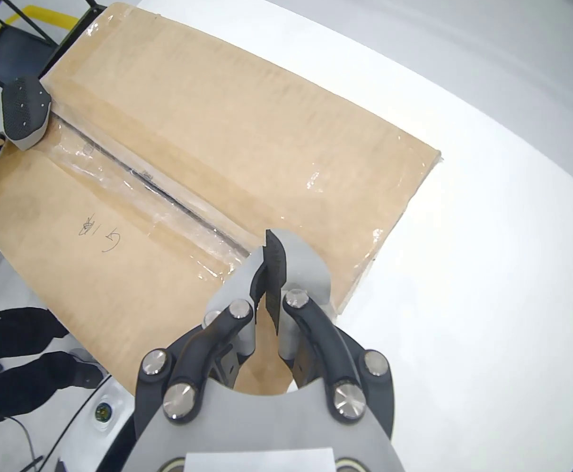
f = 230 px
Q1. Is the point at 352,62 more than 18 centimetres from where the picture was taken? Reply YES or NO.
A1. YES

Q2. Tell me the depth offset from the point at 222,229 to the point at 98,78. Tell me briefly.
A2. Roughly 2.5 centimetres farther from the camera.

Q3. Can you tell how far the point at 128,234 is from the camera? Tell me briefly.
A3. The camera is 15.5 centimetres from the point at 128,234.

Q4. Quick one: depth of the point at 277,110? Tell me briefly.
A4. About 15.8 centimetres.

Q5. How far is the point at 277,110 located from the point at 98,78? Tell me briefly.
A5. About 15.8 centimetres.

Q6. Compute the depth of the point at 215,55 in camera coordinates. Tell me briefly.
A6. I'd estimate 17.0 centimetres.

